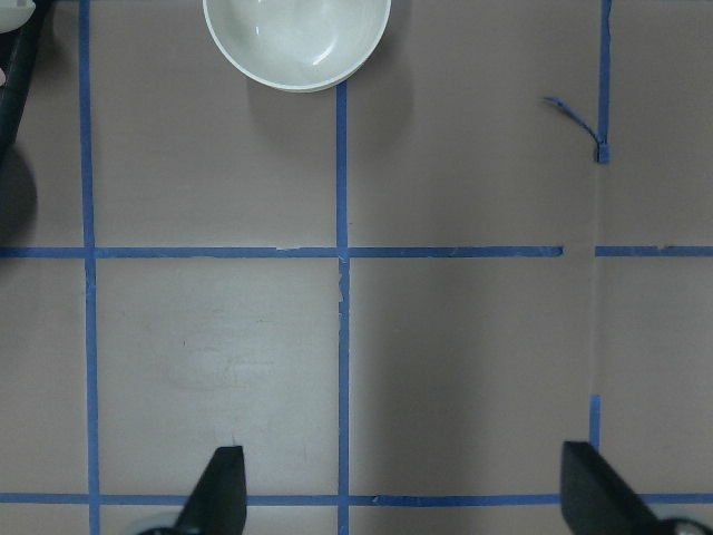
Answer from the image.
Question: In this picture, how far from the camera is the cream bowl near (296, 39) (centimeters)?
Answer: Estimated at 47.3 cm.

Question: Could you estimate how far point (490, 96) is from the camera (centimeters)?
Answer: Roughly 48.0 cm.

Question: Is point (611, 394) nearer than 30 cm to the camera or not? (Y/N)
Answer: N.

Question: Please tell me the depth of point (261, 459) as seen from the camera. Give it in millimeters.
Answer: 496 mm or so.

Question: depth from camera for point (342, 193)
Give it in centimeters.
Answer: Depth: 48.4 cm.

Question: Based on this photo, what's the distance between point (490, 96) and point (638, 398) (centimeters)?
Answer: Approximately 31.9 cm.

